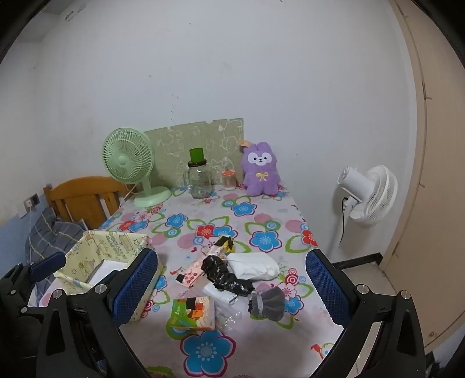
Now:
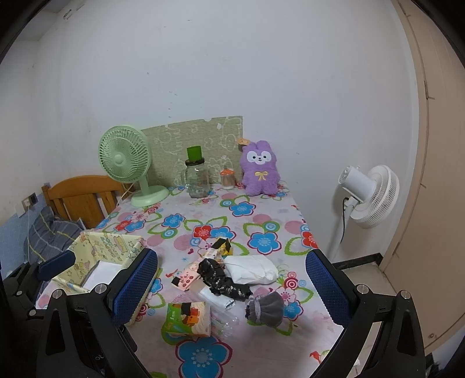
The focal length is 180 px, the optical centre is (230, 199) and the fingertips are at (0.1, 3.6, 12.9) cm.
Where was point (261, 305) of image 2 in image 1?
[263, 299]
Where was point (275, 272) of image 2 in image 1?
[277, 269]
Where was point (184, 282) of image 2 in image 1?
[188, 279]
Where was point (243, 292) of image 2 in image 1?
[246, 287]
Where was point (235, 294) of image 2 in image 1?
[238, 289]
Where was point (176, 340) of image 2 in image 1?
[181, 335]
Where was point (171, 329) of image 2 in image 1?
[176, 323]
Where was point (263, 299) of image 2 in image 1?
[265, 293]
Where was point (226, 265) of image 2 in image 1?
[229, 262]
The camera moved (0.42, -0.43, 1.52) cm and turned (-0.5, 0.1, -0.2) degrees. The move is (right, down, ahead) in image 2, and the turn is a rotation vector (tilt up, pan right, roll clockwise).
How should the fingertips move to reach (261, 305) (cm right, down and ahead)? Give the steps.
Same point in image 1: (263, 299)
Lens distortion: too large to triangulate
Depth ≈ 22.9 cm
Right of the camera ≈ 4.5 cm
Down from the camera ≈ 15.7 cm
From the fingertips = (right, down, depth) - fingertips = (4.5, 15.7, 22.9) - (0.1, 3.6, 12.9) = (4.4, 12.1, 10.0) cm
If I closed now, would that point be between the fingertips? no
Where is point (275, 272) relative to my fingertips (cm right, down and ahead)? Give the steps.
Same point in image 1: (277, 269)
Lens distortion: small
With the camera's turn undone = (277, 269) rotated by (0.5, -0.1, 0.2) degrees = (276, 267)
Disparity in y = 267 - 272 = -5 px, too small to triangulate
Depth ≈ 30.2 cm
Right of the camera ≈ 8.3 cm
Down from the camera ≈ 13.5 cm
From the fingertips = (right, down, depth) - fingertips = (8.3, 13.5, 30.2) - (0.1, 3.6, 12.9) = (8.2, 9.9, 17.3) cm
If I closed now, would that point be between the fingertips? no
